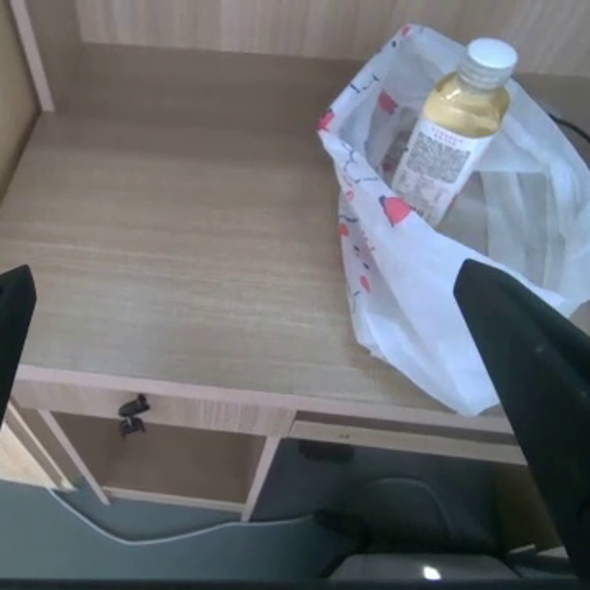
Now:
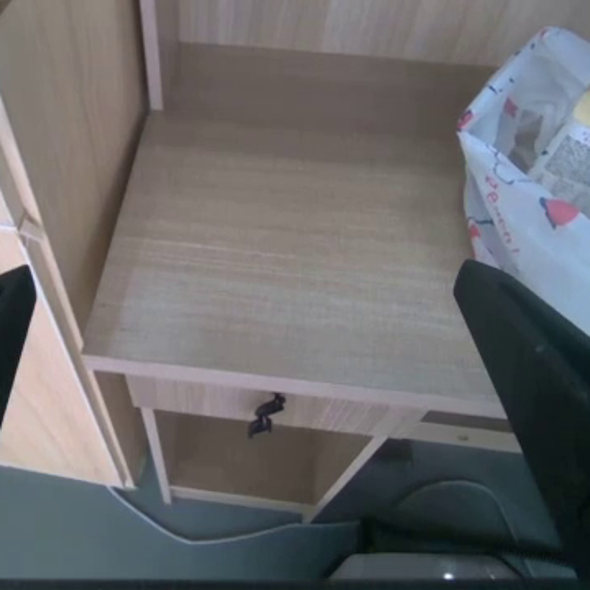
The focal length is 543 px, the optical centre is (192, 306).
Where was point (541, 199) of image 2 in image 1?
[381, 197]
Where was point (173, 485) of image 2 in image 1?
[105, 486]
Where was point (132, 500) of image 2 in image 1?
[71, 501]
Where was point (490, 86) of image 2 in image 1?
[352, 84]
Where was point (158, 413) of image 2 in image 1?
[55, 414]
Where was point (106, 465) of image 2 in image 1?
[32, 467]
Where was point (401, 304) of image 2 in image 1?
[264, 303]
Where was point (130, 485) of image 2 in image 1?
[68, 486]
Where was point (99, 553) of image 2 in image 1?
[36, 554]
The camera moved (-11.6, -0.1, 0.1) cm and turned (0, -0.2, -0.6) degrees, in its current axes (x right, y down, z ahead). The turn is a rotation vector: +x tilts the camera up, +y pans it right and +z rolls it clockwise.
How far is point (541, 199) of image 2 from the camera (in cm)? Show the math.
In image 1: (381, 197)
Lens distortion: small
Corrected for the turn = (381, 197) rotated by (0, 0.2, 0.6) degrees = (384, 199)
Parallax in x = 384 - 541 = -157 px
Pixels from centre = 384 - 192 = 192 px
Depth = (focal length * move right - pixels from centre * move ahead) / parallax = (543 * (-11.6) - 192 * 0.1) / (-157) = (-6298.8 - 19.2) / (-157) = -6318 / (-157) = 40.2 cm
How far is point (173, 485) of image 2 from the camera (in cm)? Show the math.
In image 1: (105, 486)
Lens distortion: small
Corrected for the turn = (105, 486) rotated by (0, 0.2, 0.6) degrees = (105, 485)
Parallax in x = 105 - 173 = -68 px
Pixels from centre = 105 - 192 = -87 px
Depth = (focal length * move right - pixels from centre * move ahead) / parallax = (543 * (-11.6) - (-87) * 0.1) / (-68) = (-6298.8 - (-8.7)) / (-68) = -6290.1 / (-68) = 92.5 cm
